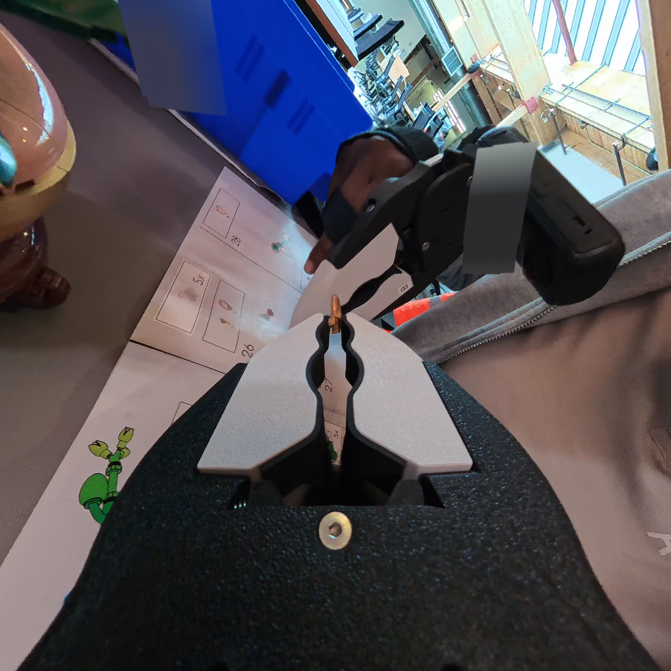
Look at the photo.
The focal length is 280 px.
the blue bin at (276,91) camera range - 8.4 inches
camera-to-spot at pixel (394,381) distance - 3.4 inches
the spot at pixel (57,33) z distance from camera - 7.2 inches
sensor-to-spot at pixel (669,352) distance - 7.9 inches
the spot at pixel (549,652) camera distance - 1.5 inches
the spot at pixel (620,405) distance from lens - 8.1 inches
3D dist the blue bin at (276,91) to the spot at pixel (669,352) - 13.6 inches
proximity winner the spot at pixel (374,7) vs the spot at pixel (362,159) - The spot at pixel (362,159)
